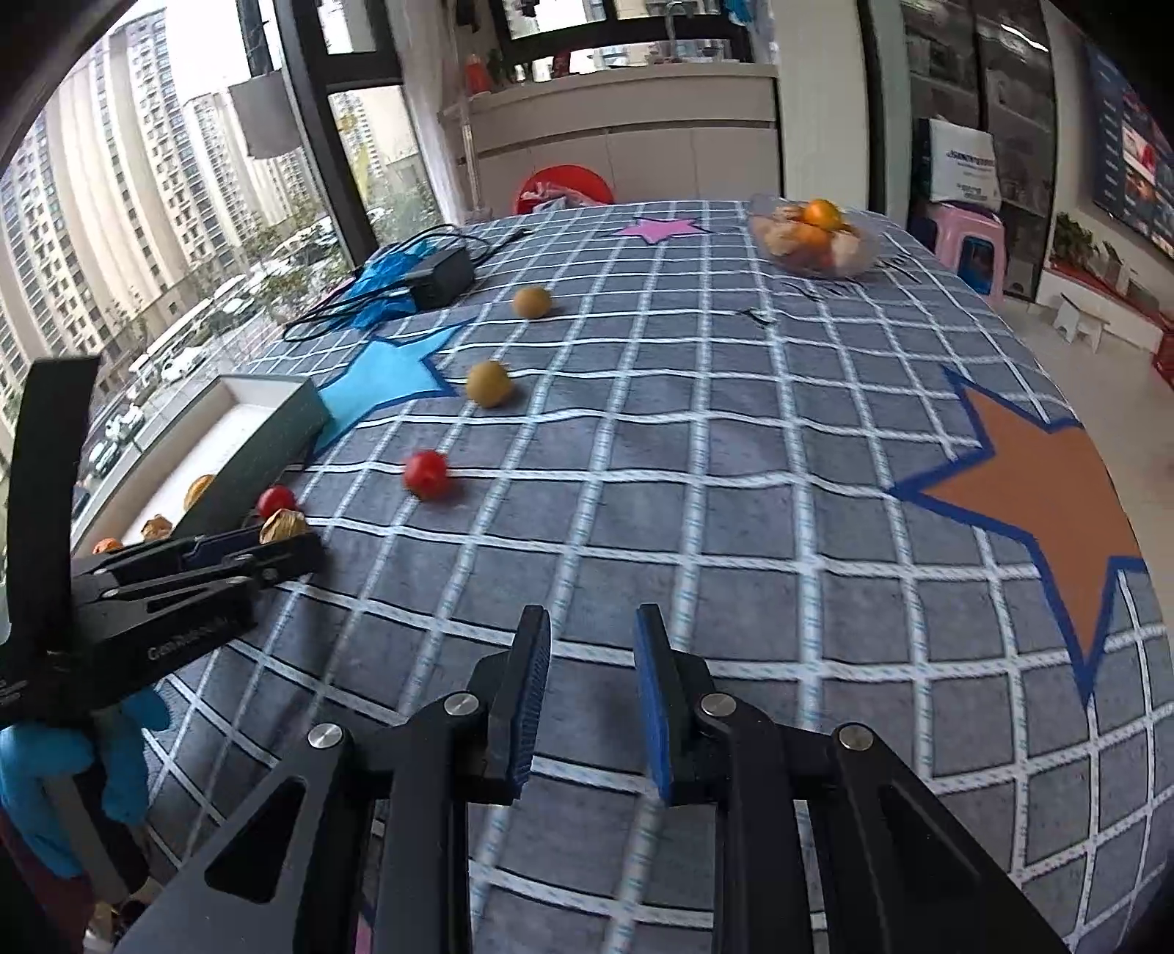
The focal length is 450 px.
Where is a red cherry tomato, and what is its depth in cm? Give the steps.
Position in the image: (425, 472)
Endpoints: (426, 450), (426, 499)
Apparent size = 499 − 450 = 49 px
Real size ≈ 2.2 cm
Distance = focal length × real size ÷ apparent size = 450 × 2.2 ÷ 49 = 20.2 cm
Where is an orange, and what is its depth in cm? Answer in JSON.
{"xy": [821, 213], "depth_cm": 29.2}
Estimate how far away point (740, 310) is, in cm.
27.2
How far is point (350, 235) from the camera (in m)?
1.085
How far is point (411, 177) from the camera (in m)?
1.408
